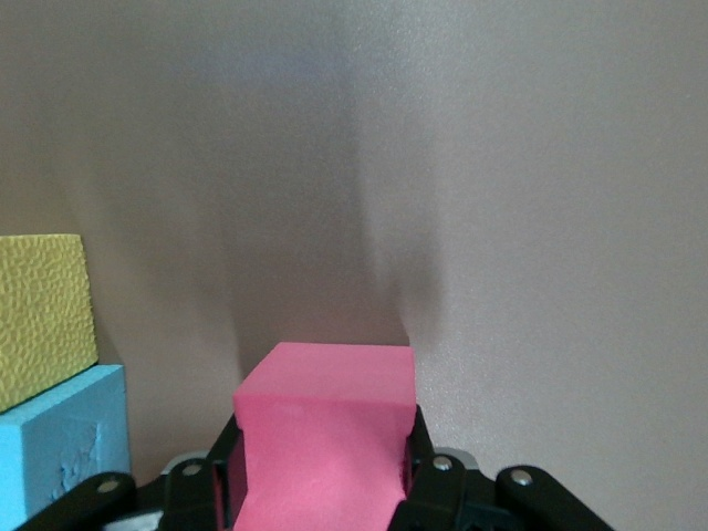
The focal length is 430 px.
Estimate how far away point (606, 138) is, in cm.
18.2
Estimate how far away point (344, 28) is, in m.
0.180
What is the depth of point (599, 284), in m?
0.188
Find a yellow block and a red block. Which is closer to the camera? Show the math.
Yellow block: at (39, 315), depth ≈ 16.1 cm
Red block: at (324, 437), depth ≈ 13.4 cm
Depths: 13.4 < 16.1
Closer to the camera: red block
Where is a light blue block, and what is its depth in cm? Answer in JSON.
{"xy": [61, 443], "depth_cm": 15.5}
